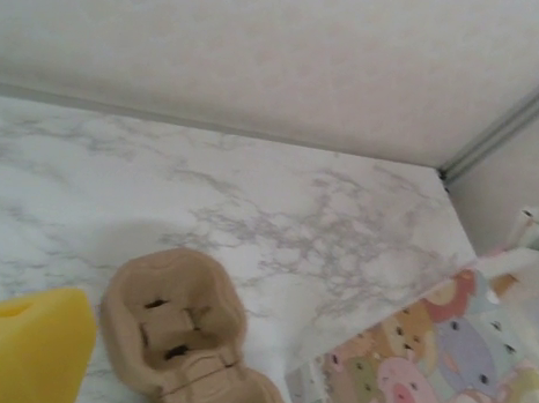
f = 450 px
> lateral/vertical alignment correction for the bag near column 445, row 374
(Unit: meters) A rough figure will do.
0.09 right, 0.20 down
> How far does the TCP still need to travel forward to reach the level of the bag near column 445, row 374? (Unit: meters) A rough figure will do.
0.14
